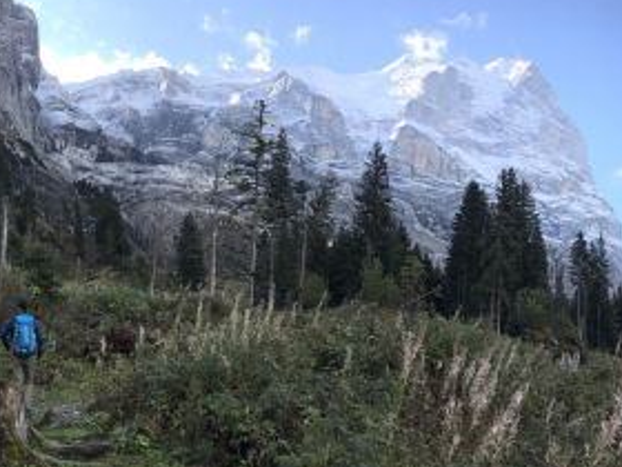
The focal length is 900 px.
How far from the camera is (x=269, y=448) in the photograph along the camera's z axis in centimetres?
1006

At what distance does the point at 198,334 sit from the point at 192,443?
10.0ft

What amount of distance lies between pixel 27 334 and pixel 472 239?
67.7 meters

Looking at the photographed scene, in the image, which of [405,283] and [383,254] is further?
[383,254]

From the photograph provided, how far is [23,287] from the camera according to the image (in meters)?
24.9

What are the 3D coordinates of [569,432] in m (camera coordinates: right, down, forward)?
(2.85, 2.19, 10.37)

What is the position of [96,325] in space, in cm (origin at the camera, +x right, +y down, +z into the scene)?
(-636, 273, 2630)

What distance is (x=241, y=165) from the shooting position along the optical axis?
58.3 m

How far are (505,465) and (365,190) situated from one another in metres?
71.6

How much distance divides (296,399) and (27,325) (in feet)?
16.0

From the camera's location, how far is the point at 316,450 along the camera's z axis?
26.2 feet

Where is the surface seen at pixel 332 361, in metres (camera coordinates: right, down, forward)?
(0.30, 1.90, 13.57)

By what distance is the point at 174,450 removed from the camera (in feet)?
38.6

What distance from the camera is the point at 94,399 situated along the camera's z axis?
15666mm

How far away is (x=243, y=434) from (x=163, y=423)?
78.8 inches

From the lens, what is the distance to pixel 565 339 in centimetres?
4596

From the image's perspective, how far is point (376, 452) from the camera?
7755 mm

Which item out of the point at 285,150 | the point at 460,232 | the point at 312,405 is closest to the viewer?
the point at 312,405

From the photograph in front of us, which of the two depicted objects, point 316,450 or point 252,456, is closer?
point 316,450

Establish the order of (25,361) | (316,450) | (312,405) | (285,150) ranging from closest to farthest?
(316,450) < (312,405) < (25,361) < (285,150)

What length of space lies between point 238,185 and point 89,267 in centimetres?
1926

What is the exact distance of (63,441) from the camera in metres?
12.7

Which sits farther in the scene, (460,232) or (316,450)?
(460,232)
